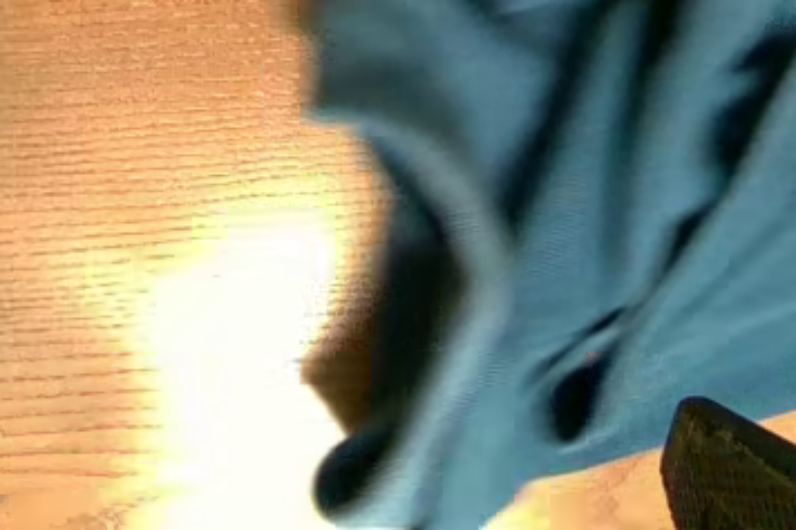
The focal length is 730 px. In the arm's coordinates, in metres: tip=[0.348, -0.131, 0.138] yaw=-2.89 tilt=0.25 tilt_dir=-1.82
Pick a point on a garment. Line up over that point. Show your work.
Garment: at (636, 135)
Going straight down, the gripper lands at: (248, 177)
Error right in the image ~ 0.133 m
Error up in the image ~ 0.013 m
Image right, in the arm's axes = (cos(yaw), sin(yaw)) = (cos(-2.89), sin(-2.89)) = (-0.969, -0.249)
Image up, in the arm's axes = (-sin(yaw), cos(yaw)) = (0.249, -0.969)
Move = error right * image right + error up * image up = 0.133 * (-0.969, -0.249) + 0.013 * (0.249, -0.969) = (-0.126, -0.046) m
Goal = tip + move = (0.348, -0.131) + (-0.126, -0.046) = (0.222, -0.177) m
Length of the move = sqrt((-0.126)**2 + (-0.046)**2) = 0.134 m
Lined up to begin with (within 0.02 m)? 0.134 >= 0.02, so no
